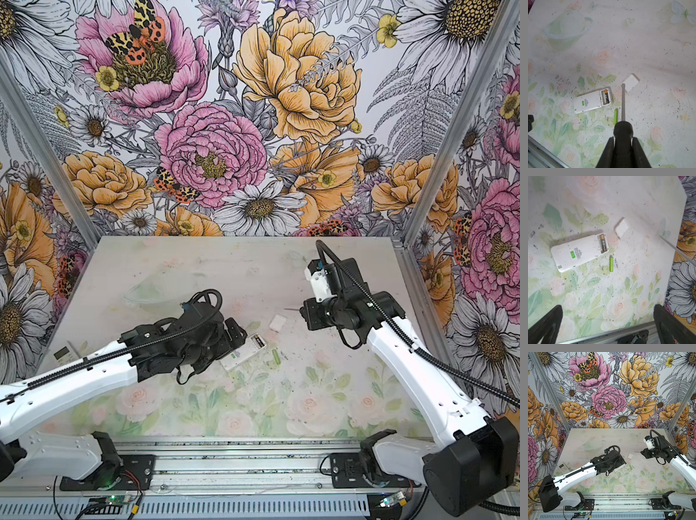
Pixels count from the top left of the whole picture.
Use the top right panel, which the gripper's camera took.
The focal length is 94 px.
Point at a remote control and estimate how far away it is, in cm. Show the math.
Pixel: (590, 103)
Edges: (573, 105), (611, 95)
Size in the image = √((611 - 573)² + (105 - 95)²) = 39 px
Actual size ≈ 13.8 cm
Depth = focal length × actual size / size in the image = 94 × 13.8 / 39 = 33.3 cm
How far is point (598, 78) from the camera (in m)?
0.343
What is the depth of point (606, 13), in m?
0.387
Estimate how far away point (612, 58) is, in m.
0.344
